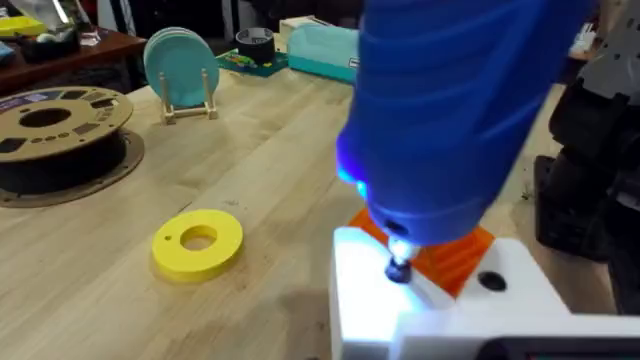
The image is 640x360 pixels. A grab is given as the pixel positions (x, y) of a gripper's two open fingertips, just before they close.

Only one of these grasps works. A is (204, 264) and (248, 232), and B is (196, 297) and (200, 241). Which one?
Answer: B

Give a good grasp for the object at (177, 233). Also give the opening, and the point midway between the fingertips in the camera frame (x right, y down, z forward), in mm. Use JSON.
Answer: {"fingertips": [[143, 260], [198, 247]], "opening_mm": 52, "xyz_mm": [-146, 70, 367]}

